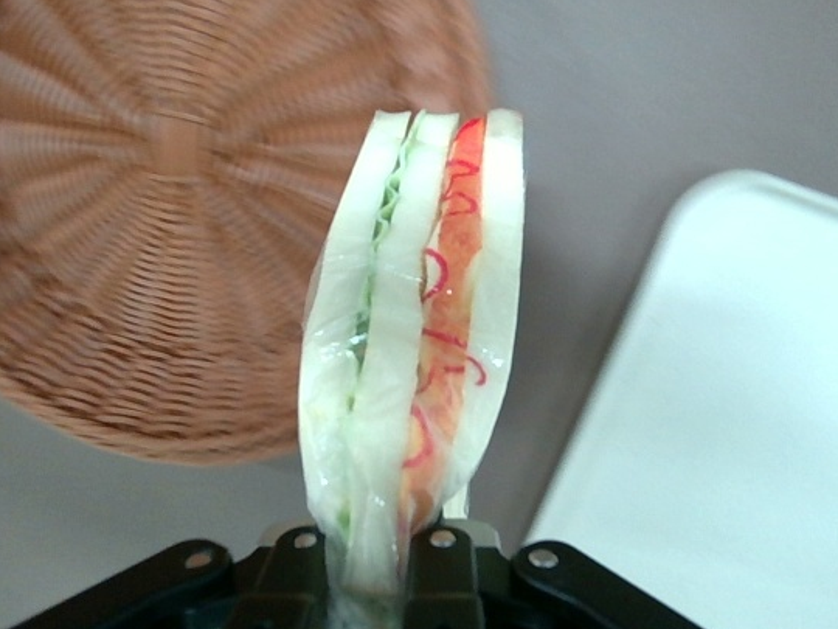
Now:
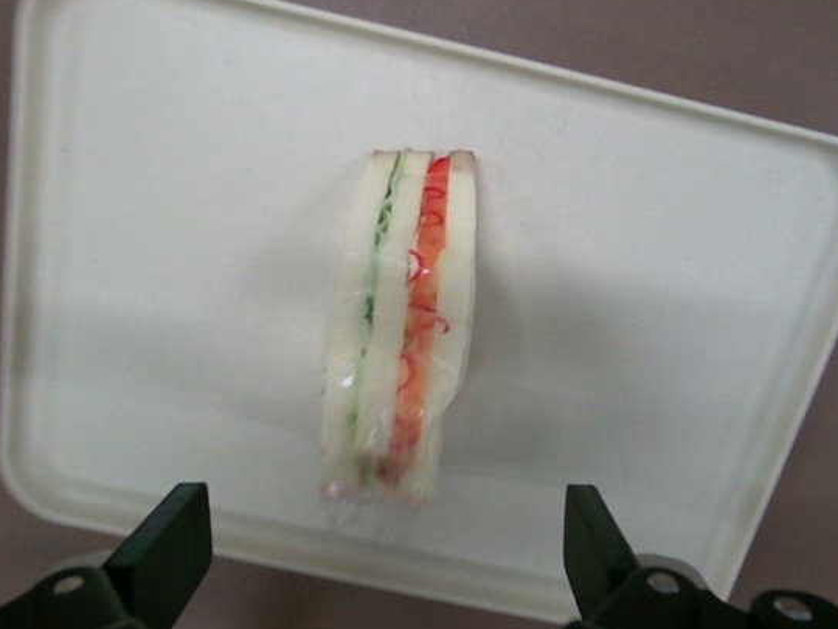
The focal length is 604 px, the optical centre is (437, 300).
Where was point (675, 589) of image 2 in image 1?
on the gripper
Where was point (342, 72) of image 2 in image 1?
out of view
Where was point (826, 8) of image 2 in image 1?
out of view
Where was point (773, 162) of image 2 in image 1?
out of view
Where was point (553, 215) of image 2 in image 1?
out of view
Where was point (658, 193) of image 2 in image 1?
out of view
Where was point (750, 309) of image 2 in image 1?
out of view
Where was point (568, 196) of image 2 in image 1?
out of view
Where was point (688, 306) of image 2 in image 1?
out of view
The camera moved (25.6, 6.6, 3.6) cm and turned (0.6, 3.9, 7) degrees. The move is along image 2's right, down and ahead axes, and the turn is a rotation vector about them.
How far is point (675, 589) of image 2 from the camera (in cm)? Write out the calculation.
Match in image 1: it moves with the camera, so can't triangulate
Depth ≈ 10.1 cm
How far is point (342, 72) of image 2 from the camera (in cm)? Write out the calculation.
Match in image 1: out of view, so can't triangulate
Depth ≈ 25.9 cm
